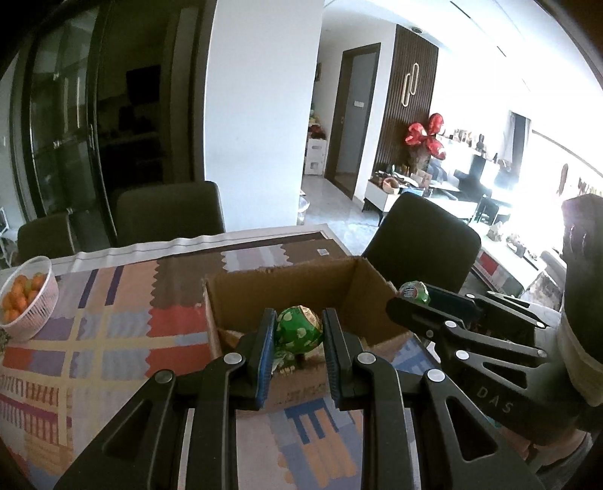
**Question:** How far is it from the surface at column 193, row 194 over to the surface at column 241, row 184 in meters? Round it. Use a full sentence.
**Answer:** The real-world distance between the surface at column 193, row 194 and the surface at column 241, row 184 is approximately 0.7 metres.

**Question:** Distance of the surface at column 435, row 96 from camera < 1 metre? Write 1 for yes and 0 for no.
**Answer:** 0

**Question:** How far away from the viewer does the surface at column 193, row 194 sit in meters? Round it. Use a full sentence.
**Answer:** The distance between the lens and the surface at column 193, row 194 is 0.7 metres.

**Question:** how far away is the surface at column 447, row 188 from the camera in this shot
(Unit: meters) Round it. Use a full sentence.
**Answer:** Measured from the camera, the surface at column 447, row 188 is 2.8 metres away.

**Question:** Does the gap between the lens and the surface at column 476, row 179 exceed 1.3 metres? Write 1 for yes and 0 for no.
**Answer:** 1

**Question:** How far is the surface at column 355, row 140 beyond the surface at column 180, row 165 as seen from the camera in meters? Round it. Use a full sentence.
**Answer:** The depth of the surface at column 355, row 140 exceeds that of the surface at column 180, row 165 by 1.7 metres.

**Question:** What's the distance to the surface at column 241, row 184 from the camera position in meters? Round it. Use a full sentence.
**Answer:** The surface at column 241, row 184 appears at a camera distance of 1.3 metres.

**Question:** If I drew a straight line from the surface at column 355, row 140 to the surface at column 447, row 188, how long would it be in meters? Round it. Use a full sentence.
**Answer:** Measured in 3D, the distance from the surface at column 355, row 140 to the surface at column 447, row 188 is 1.5 metres.

